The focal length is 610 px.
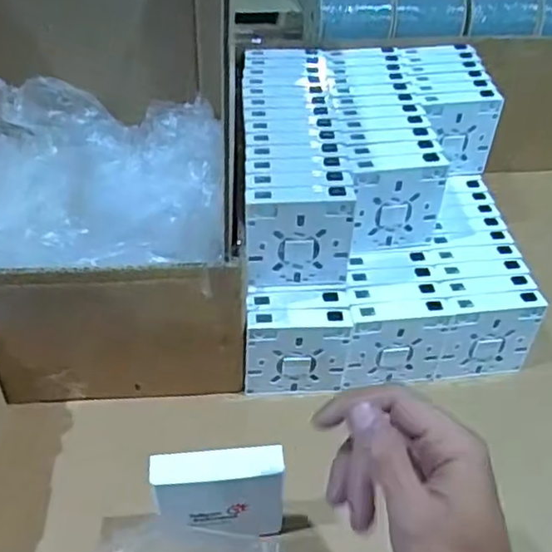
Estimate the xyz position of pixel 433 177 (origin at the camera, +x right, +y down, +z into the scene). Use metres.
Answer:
(0.135, -0.084, 0.525)

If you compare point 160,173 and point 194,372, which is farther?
point 160,173

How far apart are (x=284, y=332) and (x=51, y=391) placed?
0.673 feet

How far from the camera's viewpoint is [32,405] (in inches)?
20.37

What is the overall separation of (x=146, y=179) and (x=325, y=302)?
0.242 meters

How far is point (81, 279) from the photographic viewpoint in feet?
1.445

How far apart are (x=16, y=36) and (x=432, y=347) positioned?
19.88 inches

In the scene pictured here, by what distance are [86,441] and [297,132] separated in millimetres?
317

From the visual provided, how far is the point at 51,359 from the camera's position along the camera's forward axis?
504 mm

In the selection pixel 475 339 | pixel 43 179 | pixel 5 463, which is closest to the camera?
pixel 5 463

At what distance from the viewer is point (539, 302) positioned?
523 mm

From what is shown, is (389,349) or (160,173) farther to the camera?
(160,173)

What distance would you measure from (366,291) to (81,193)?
29.8cm

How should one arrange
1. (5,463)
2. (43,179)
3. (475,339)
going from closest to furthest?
(5,463) → (475,339) → (43,179)

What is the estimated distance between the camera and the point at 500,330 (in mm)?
535

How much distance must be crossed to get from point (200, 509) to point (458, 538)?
194 millimetres

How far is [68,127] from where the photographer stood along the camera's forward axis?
65.0 cm

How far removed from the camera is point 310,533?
445 mm

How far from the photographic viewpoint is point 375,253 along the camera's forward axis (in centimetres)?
56.6

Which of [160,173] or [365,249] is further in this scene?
[160,173]

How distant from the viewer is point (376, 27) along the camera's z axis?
272.9cm

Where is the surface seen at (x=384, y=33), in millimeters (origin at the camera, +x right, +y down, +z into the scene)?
(483, -1078, 2746)

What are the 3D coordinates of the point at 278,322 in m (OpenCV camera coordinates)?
(0.002, 0.037, 0.491)
